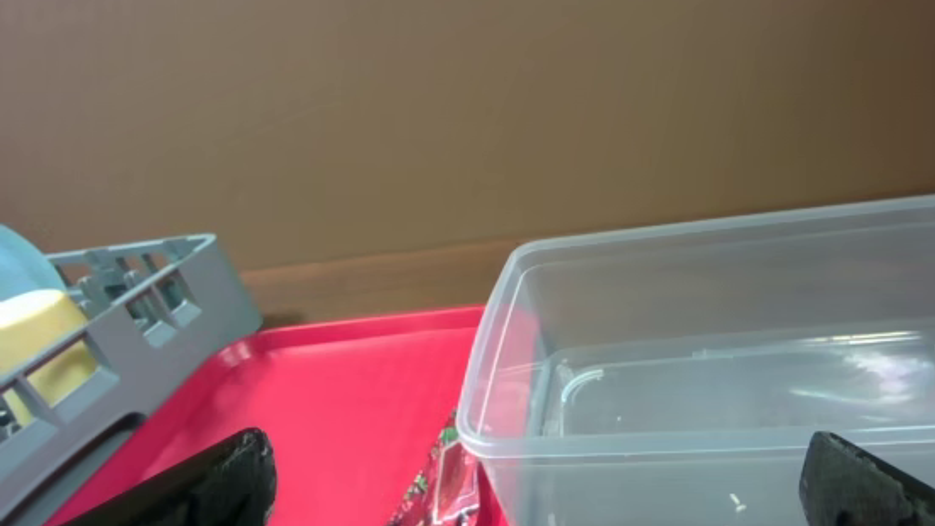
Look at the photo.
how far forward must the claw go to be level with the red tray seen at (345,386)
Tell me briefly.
About 275 millimeters.

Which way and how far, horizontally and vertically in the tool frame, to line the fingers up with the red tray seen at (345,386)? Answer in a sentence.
Shift 153 millimeters left and 201 millimeters down.

